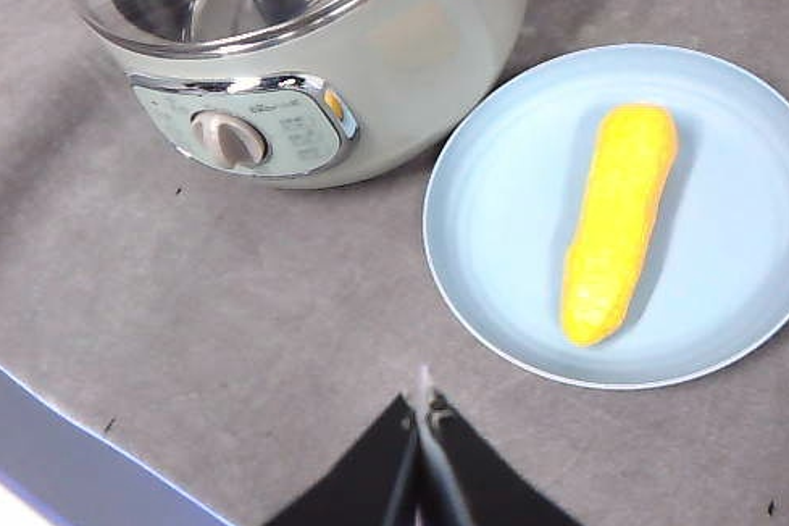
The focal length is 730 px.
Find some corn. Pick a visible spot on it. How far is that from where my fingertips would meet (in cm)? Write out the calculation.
Where the fingertips would meet: pixel (420, 409), depth ≈ 13.4 cm
Corn: pixel (620, 223), depth ≈ 35.1 cm
Ahead = object depth − fingertip depth = 35.1 − 13.4 = 21.7 cm
Right of the fingertips ≈ 9.6 cm
Down from the fingertips ≈ -4.8 cm
Total distance = √(ahead² + right² + down²) = √(21.7² + 9.6² + (-4.8)²) = 24.2 cm
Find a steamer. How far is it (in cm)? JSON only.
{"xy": [376, 60], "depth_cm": 34.3}
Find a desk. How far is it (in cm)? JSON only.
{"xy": [134, 304], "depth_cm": 45.2}
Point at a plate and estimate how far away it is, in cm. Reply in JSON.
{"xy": [763, 320], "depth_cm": 33.6}
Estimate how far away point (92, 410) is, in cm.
42.6
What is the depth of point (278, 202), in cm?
45.6
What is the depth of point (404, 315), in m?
0.399
